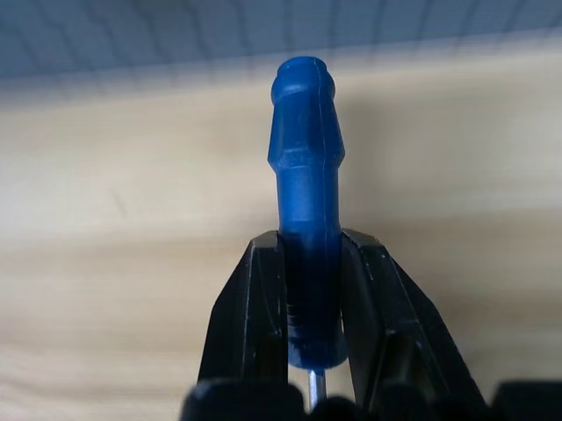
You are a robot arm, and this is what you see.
Taking depth into account, the surface at 132,403 and the blue screwdriver @ 306,220 are 5.3 inches apart.
The real-world distance between the surface at 48,34 and the surface at 234,312 is approximately 9.1 inches.
From the lens, the blue screwdriver @ 306,220 is about 3.6 inches away.
The distance from the camera to the surface at 268,310 is 2.6 inches.
The surface at 63,75 and the surface at 283,48 are 6.1 inches apart.
In the comparison between the surface at 31,56 and the surface at 234,312, the closer to the camera is the surface at 234,312.
